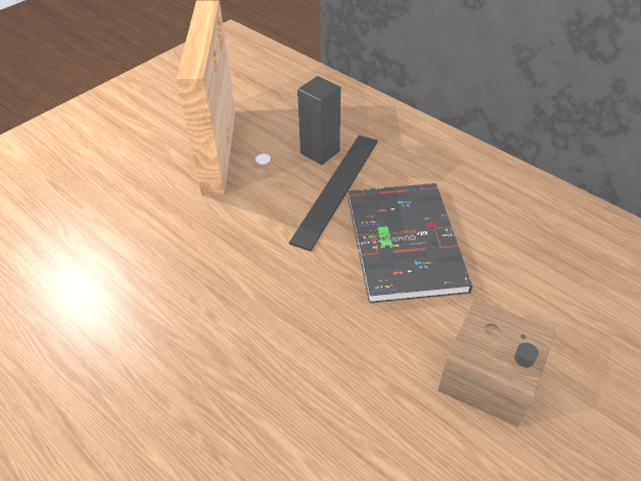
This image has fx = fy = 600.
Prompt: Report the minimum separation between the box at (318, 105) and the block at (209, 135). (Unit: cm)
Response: About 10.8 centimetres

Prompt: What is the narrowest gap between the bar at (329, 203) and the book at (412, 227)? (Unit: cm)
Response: About 0.6 centimetres

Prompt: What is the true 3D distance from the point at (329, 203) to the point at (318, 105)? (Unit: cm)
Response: About 13.6 centimetres

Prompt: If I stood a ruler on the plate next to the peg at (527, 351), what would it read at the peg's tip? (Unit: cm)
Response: About 1.3 centimetres

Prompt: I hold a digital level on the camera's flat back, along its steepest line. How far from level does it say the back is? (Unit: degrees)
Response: About 42°

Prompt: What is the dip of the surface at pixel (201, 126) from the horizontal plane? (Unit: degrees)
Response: About 90°

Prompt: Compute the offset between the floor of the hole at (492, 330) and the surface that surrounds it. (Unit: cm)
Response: About 0.4 centimetres

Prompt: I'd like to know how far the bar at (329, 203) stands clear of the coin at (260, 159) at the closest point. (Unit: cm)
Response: About 10.1 centimetres

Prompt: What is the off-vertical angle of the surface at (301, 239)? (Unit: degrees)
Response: About 89°

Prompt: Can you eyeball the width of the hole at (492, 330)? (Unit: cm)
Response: About 1.6 centimetres

